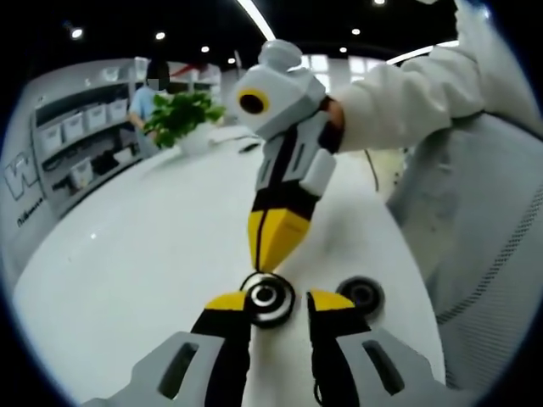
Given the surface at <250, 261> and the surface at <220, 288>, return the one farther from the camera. The surface at <250, 261>
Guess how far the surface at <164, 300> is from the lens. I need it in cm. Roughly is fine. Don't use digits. Fourteen centimetres
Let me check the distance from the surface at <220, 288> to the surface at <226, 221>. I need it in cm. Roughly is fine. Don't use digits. Eleven centimetres
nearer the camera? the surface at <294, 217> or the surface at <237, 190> The surface at <294, 217>
